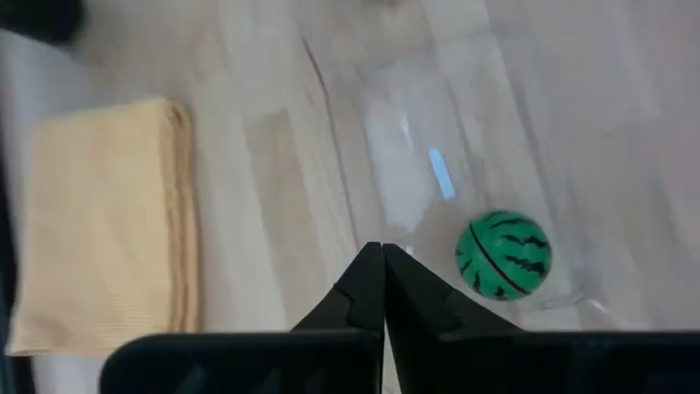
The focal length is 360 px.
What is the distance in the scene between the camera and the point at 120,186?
0.343m

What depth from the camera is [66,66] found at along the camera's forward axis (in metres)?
0.387

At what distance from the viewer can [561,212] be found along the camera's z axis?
26.8 cm

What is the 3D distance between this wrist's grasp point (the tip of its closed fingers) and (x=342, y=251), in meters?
0.200

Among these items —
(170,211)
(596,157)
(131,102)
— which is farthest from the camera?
(131,102)

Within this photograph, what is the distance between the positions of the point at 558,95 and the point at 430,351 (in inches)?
10.83

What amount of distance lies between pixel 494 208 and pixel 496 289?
0.074 meters

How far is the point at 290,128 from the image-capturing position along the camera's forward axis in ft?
1.057

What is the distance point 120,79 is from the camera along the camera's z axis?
0.369m

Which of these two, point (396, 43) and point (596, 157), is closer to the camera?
point (596, 157)

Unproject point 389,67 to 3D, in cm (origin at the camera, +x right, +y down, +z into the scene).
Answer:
(3.2, -11.4, 30.2)

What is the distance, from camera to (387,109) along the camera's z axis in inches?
11.87

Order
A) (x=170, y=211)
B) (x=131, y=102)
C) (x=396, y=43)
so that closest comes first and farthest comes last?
(x=396, y=43), (x=170, y=211), (x=131, y=102)

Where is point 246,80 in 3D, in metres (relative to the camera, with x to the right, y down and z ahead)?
(-0.100, -0.113, 0.334)

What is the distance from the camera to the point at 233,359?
0.116 ft

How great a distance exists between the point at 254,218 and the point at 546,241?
0.239 m

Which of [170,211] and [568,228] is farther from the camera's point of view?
[170,211]

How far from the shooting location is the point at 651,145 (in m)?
0.255

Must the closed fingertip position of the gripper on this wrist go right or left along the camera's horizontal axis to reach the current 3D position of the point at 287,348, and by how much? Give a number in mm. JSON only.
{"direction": "left", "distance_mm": 17}

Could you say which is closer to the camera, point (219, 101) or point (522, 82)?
point (522, 82)

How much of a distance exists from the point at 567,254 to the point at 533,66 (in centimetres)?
14.8

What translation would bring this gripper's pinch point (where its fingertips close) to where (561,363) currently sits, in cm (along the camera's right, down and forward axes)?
(1.1, -0.2, -7.4)

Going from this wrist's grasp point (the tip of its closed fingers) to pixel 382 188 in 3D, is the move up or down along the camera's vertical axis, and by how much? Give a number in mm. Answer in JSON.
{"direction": "up", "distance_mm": 29}

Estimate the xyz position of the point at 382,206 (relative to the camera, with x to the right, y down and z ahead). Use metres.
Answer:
(0.025, 0.005, 0.300)

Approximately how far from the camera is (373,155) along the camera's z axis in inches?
11.94

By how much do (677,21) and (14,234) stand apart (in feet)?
2.120

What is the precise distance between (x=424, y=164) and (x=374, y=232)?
7.1 centimetres
